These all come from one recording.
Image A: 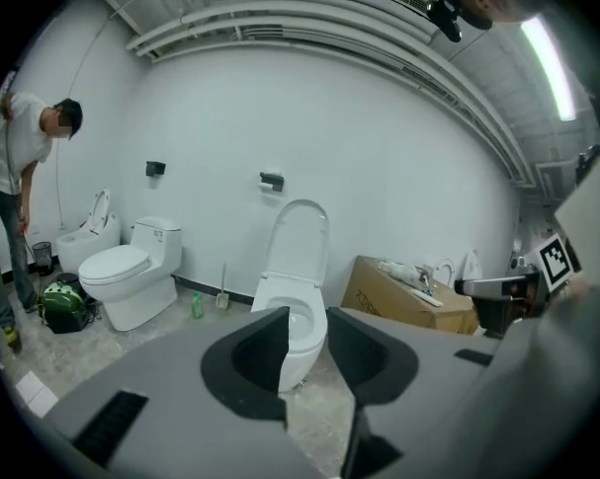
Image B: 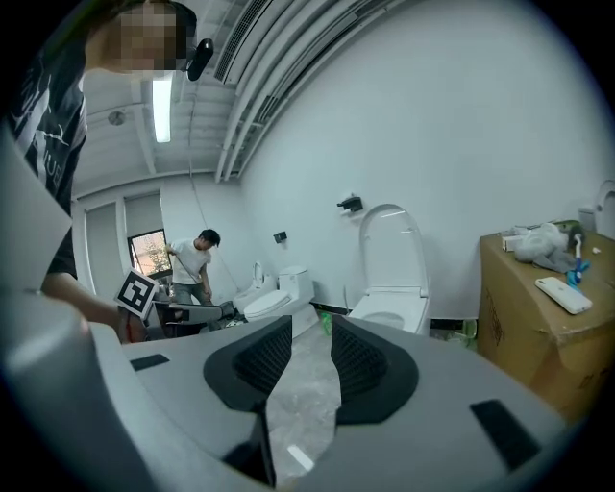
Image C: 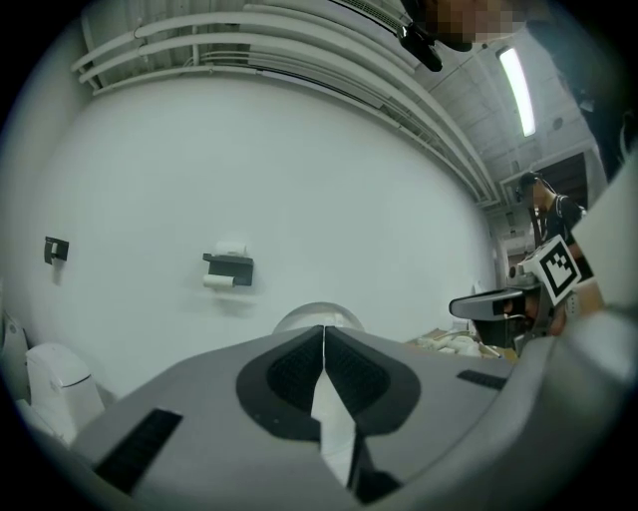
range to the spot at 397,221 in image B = 73 cm.
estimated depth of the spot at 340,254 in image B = 133 cm.
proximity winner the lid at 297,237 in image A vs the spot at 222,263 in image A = The lid at 297,237 in image A.
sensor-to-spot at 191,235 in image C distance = 48 cm.
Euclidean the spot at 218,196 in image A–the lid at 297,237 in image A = 72 cm.
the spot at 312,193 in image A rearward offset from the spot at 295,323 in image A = 32 cm.
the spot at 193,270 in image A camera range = 118 cm.
